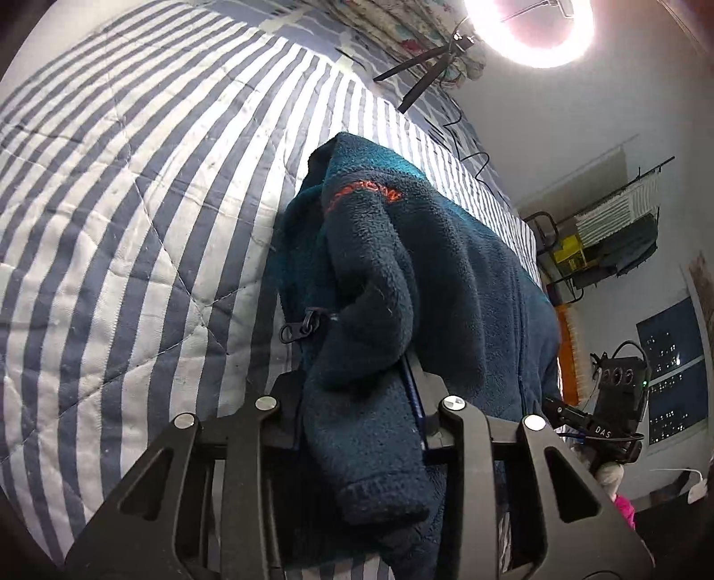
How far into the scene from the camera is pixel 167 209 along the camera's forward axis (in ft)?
0.36

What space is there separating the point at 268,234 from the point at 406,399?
114 millimetres

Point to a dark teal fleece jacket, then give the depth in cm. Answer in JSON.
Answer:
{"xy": [428, 249], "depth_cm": 10.7}

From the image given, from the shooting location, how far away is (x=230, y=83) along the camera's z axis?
171mm

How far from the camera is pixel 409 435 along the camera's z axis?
70mm

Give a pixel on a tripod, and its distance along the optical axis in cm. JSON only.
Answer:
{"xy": [428, 80], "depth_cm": 37.0}

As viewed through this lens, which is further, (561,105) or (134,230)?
(561,105)

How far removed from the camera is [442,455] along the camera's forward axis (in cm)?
6.6

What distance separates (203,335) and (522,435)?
0.13 m

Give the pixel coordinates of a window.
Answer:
[670, 370]

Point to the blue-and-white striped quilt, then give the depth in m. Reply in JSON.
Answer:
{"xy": [133, 200], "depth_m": 0.097}

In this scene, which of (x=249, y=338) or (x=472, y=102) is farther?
(x=472, y=102)

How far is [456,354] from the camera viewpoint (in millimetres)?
109

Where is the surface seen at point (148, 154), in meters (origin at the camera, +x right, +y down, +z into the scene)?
(-0.118, -0.072, 0.107)

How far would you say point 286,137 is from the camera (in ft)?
0.61

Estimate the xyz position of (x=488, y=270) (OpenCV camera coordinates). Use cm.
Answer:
(7.8, -0.8, 15.5)

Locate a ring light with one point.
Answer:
[530,26]

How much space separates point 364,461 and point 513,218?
2.332 ft

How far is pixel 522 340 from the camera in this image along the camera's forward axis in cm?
16.4

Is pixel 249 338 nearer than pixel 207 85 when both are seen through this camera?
Yes

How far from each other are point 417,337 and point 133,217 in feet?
0.47

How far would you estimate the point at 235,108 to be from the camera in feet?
0.54
